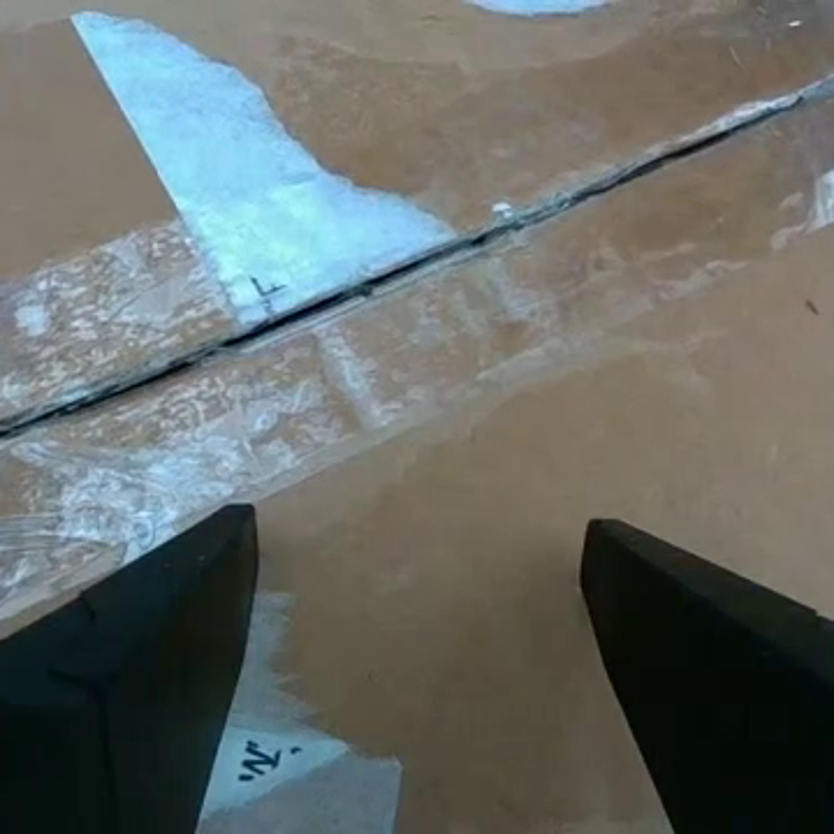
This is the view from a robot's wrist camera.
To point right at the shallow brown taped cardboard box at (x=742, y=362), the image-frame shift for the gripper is up.
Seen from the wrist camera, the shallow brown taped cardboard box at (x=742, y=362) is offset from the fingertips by 6 cm to the right.
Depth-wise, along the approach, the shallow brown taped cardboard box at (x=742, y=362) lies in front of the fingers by 4 cm.
